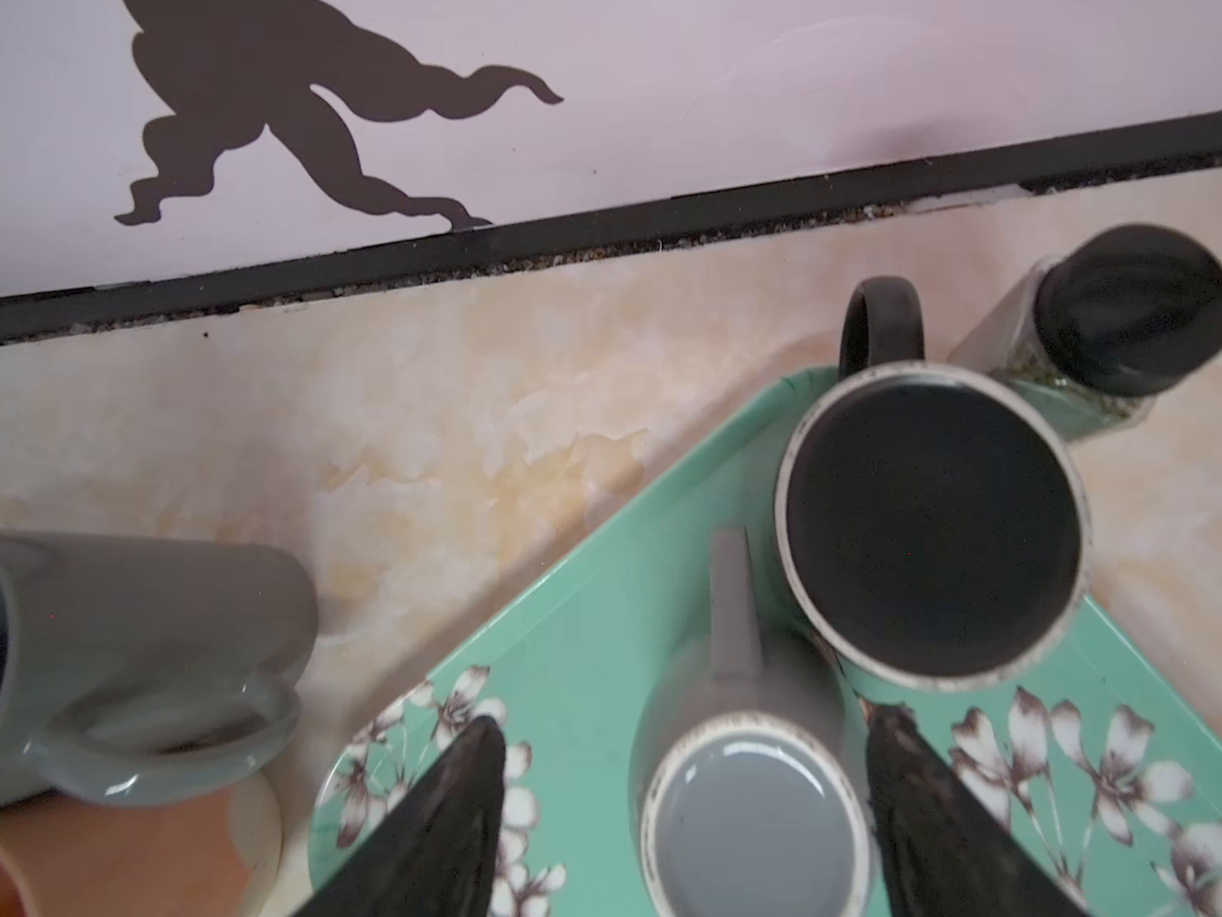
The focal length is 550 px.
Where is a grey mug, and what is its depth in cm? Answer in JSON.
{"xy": [754, 835], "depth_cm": 12.8}
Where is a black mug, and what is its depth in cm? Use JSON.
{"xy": [931, 531], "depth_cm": 14.4}
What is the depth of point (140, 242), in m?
0.31
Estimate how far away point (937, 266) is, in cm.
26.0
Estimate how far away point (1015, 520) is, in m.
0.14
